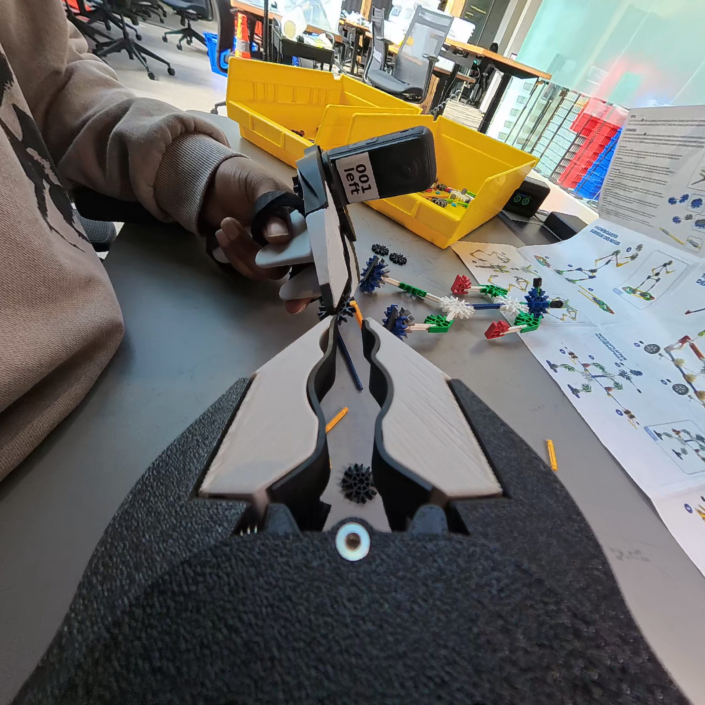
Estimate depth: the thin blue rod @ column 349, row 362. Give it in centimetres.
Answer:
approx. 24.3 centimetres
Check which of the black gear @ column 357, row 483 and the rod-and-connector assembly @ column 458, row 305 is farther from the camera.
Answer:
the rod-and-connector assembly
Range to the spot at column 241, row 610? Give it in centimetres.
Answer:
approx. 4.4 centimetres
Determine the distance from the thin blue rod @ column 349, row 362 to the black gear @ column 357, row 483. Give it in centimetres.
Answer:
approx. 9.5 centimetres
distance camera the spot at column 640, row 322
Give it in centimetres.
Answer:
approx. 38.4 centimetres
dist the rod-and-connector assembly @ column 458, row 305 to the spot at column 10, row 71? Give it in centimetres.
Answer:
approx. 37.1 centimetres
